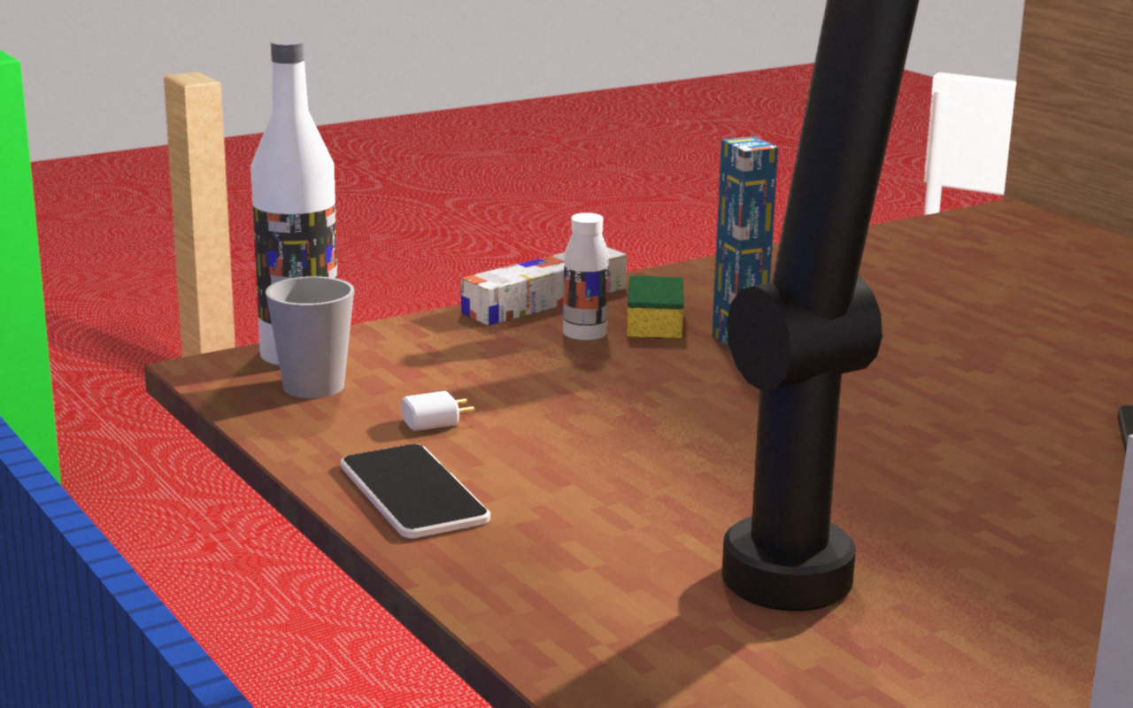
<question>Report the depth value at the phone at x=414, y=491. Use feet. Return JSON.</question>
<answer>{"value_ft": 4.6}</answer>
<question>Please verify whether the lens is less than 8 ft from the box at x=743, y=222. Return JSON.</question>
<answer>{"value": true}</answer>
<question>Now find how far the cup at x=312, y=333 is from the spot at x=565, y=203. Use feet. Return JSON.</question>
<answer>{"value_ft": 13.1}</answer>
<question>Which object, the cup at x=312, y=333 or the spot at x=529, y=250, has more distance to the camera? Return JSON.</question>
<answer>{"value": "spot at x=529, y=250"}</answer>
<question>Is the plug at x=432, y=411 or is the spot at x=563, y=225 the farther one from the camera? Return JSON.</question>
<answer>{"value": "spot at x=563, y=225"}</answer>
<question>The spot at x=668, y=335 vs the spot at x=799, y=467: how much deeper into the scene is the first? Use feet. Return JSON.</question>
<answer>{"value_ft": 1.7}</answer>
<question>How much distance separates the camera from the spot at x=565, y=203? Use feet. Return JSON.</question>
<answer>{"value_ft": 18.1}</answer>
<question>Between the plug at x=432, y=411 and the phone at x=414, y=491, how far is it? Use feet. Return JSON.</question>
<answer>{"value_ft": 0.5}</answer>
